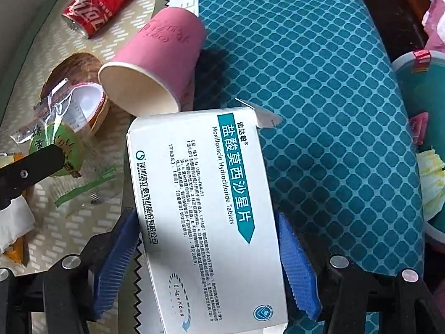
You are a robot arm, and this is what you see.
The white medicine box @ (207, 212) sits 10.8 centimetres from the camera.
Measured across, the pink paper cup @ (154, 67) comes to 9.8 centimetres.
The photo places the pink paper cup @ (154, 67) at a depth of 16.4 centimetres.
